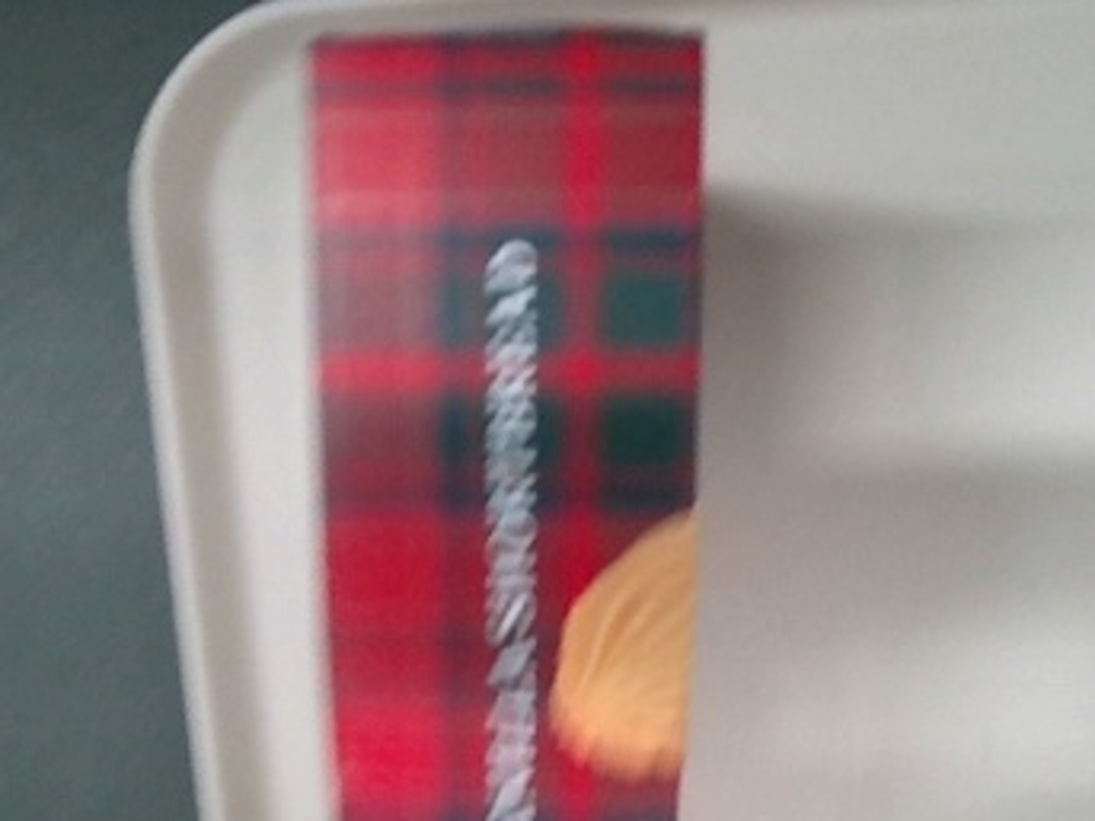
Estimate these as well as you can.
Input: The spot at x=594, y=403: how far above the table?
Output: Around 9.6 centimeters
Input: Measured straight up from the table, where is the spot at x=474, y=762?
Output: Around 9.6 centimeters
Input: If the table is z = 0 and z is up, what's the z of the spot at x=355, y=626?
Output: Around 9.6 centimeters
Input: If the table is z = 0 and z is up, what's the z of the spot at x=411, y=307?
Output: Around 9.6 centimeters
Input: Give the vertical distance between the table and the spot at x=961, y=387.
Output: Around 0.0 centimeters
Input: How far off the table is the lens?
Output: Around 23.2 centimeters
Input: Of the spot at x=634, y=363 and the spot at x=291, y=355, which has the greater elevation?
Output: The spot at x=634, y=363
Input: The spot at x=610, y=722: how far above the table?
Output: Around 9.6 centimeters
